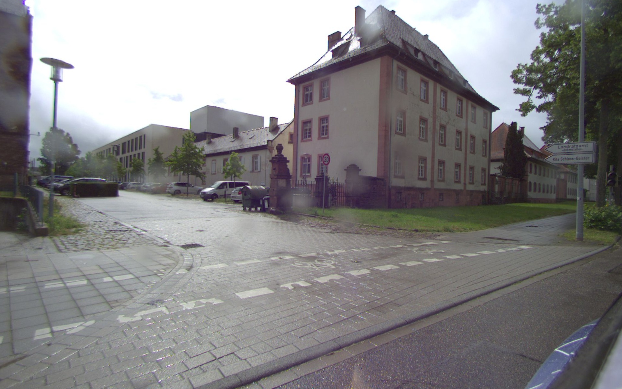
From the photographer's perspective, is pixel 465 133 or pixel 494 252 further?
pixel 465 133

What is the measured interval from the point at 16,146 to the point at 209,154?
66.7ft

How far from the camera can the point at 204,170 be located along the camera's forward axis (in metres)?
47.3

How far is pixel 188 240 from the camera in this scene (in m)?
8.59

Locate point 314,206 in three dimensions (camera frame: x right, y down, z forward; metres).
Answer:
(0.43, 0.90, 19.02)

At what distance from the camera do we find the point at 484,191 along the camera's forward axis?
37.8m

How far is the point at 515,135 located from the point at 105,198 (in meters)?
54.5

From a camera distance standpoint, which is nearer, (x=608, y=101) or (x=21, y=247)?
(x=21, y=247)

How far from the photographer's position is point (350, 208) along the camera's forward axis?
1913 centimetres

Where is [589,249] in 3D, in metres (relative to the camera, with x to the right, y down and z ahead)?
(7.78, 1.54, 8.86)

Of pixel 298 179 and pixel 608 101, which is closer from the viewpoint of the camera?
pixel 608 101

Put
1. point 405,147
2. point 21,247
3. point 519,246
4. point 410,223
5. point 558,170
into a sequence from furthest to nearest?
1. point 558,170
2. point 405,147
3. point 410,223
4. point 519,246
5. point 21,247

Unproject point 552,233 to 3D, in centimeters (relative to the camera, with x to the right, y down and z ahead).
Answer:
(922, 156, 1207)

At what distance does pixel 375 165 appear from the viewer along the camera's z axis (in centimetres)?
2461

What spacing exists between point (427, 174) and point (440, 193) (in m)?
2.81

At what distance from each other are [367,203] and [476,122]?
2166 cm

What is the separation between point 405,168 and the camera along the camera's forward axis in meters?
26.0

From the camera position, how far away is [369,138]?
25.0 meters

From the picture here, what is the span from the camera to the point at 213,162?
45.0 metres

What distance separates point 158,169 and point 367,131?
34.7m

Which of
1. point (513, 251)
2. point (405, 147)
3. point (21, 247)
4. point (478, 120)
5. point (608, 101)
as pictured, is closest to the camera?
point (21, 247)

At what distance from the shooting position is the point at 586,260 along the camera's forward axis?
7.44 m

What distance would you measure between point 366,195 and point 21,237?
705 inches
